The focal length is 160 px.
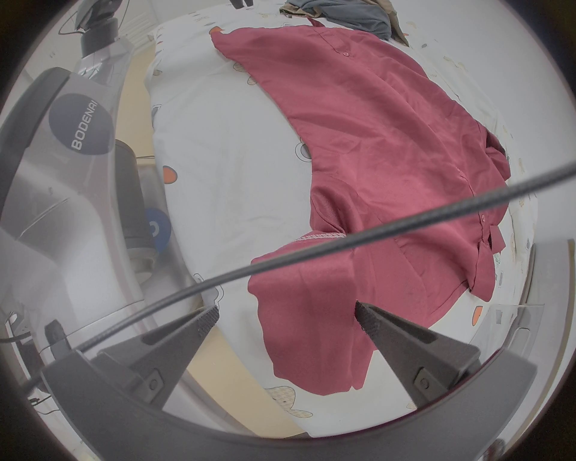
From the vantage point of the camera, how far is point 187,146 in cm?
14.7

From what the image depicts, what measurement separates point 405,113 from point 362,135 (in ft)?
0.300

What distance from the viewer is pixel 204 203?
0.141m

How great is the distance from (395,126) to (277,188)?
0.594 feet

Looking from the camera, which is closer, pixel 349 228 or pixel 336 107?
pixel 349 228

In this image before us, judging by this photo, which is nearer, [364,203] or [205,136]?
[364,203]

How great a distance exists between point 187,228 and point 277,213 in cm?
9.2

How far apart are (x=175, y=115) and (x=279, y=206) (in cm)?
19.7

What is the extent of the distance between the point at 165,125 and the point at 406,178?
12.05 inches

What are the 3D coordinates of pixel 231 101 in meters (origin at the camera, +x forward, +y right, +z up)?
(0.155, -0.070, 0.164)

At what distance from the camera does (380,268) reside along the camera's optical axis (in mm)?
127

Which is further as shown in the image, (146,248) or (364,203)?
(146,248)

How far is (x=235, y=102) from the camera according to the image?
15.5 centimetres

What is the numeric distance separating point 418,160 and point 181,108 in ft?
1.056

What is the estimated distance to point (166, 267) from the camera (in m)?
0.261

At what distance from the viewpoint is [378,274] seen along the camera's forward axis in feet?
0.414

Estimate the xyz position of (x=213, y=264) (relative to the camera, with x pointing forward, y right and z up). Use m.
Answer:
(0.135, -0.068, -0.031)

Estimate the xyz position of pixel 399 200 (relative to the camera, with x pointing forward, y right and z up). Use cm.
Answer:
(13.4, 11.4, 3.0)

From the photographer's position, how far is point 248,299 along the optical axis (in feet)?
0.435

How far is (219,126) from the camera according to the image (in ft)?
0.494

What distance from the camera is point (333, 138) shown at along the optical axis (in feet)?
0.467
